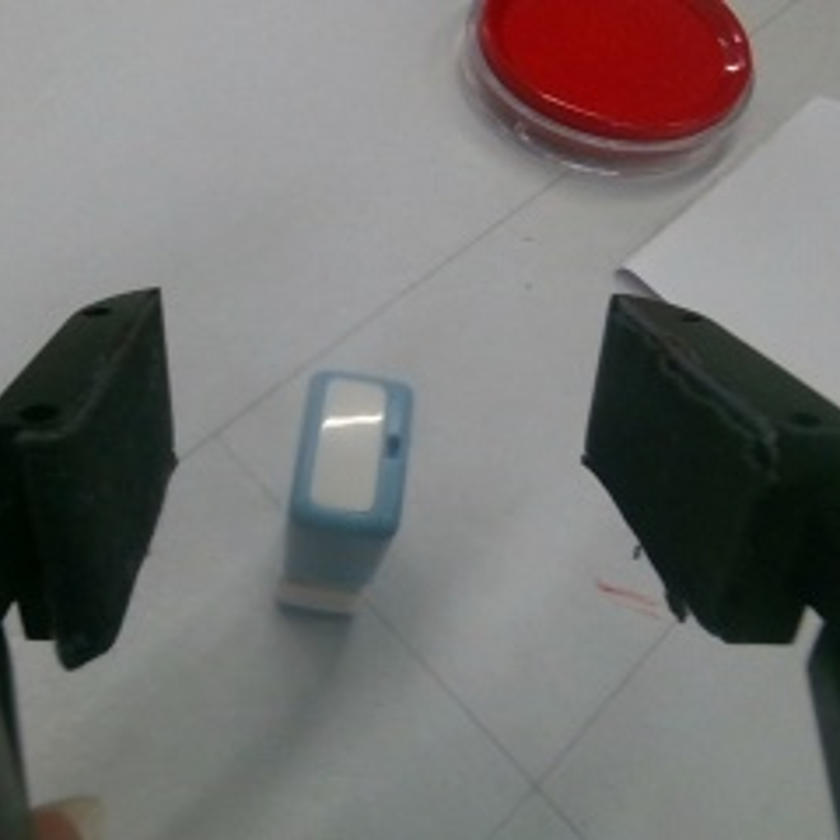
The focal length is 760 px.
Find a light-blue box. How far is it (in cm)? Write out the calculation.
Position in the image: (344, 512)
Endpoints: (296, 486), (399, 501)
Apparent size = √((399 - 296)² + (501 - 486)²) = 104 px
Physical size ≈ 1.3 cm
Distance = focal length · physical size / apparent size = 760 · 1.3 / 104 = 9.5 cm
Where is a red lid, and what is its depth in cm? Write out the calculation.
Position in the image: (628, 68)
Endpoints: (495, 70), (750, 70)
Apparent size = 750 - 495 = 255 px
Physical size ≈ 7.2 cm
Distance = focal length · physical size / apparent size = 760 · 7.2 / 255 = 21.5 cm
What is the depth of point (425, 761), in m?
0.14
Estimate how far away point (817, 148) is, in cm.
21.3
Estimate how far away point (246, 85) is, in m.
0.21
